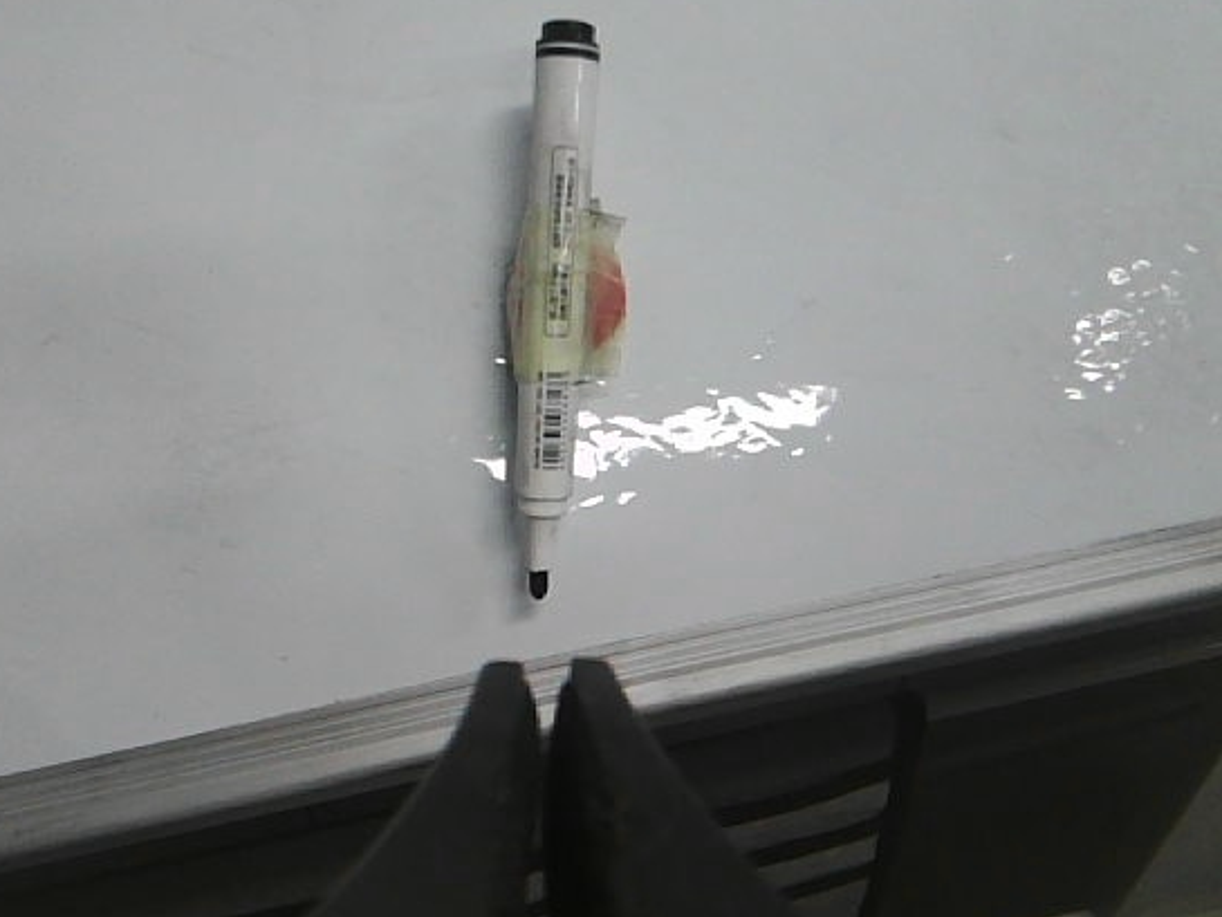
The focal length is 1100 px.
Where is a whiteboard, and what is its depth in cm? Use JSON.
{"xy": [171, 196], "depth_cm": 27.3}
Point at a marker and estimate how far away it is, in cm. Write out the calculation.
Location: (550, 326)
Opposite edges: (536, 597), (563, 22)
Size in the image = √((563 - 536)² + (597 - 22)²) = 576 px
Actual size ≈ 13.6 cm
Depth = focal length · actual size / size in the image = 1100 · 13.6 / 576 = 26.0 cm
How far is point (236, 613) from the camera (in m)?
0.279
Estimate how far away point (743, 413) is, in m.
0.294
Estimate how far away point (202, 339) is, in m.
0.275
